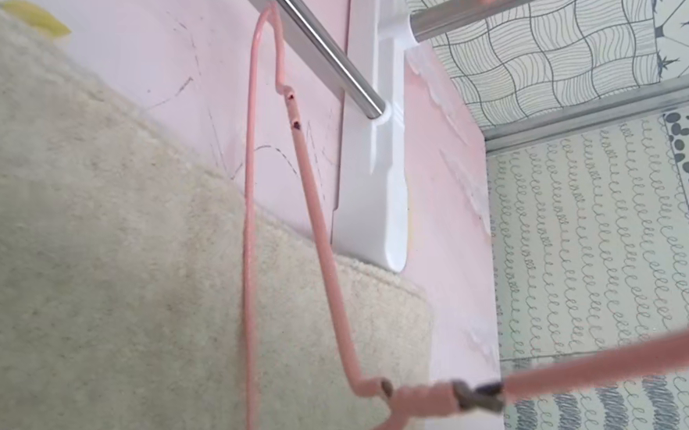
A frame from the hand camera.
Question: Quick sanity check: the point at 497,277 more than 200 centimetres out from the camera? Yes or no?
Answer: No

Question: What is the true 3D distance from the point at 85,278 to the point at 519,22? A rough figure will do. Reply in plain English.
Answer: The real-world distance between the point at 85,278 and the point at 519,22 is approximately 64 centimetres.

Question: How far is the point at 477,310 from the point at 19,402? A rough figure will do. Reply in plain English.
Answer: The segment joining the point at 477,310 and the point at 19,402 has a length of 54 centimetres.

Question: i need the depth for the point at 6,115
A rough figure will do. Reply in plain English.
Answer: The point at 6,115 lies at roughly 17 centimetres from the camera.

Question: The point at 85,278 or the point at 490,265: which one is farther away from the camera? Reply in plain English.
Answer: Between the point at 490,265 and the point at 85,278, the one that lies farther from the camera is the point at 490,265.

